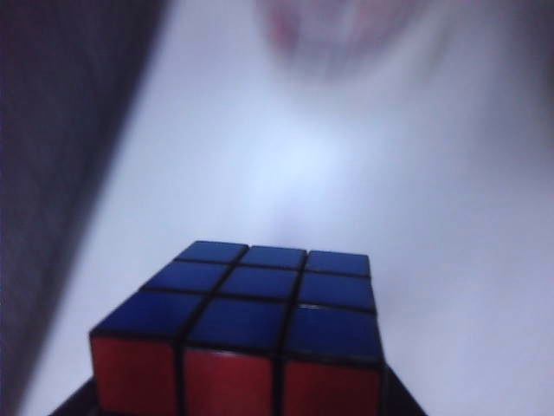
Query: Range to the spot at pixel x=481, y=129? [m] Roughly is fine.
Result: 0.18 m
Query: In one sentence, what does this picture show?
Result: A Rubik's cube with a blue top face and a red front face is seen close up against a pale, blurry surface, with a dark area on the left and a blurred reddish shape at the top.
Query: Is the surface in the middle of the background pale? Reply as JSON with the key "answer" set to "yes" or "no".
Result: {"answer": "yes"}
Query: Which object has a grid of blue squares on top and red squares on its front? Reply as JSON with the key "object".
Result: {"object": "Rubik's cube"}
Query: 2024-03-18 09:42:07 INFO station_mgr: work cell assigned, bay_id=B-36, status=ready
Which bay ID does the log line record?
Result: B-36
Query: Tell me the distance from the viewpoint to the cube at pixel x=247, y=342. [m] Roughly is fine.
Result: 0.08 m
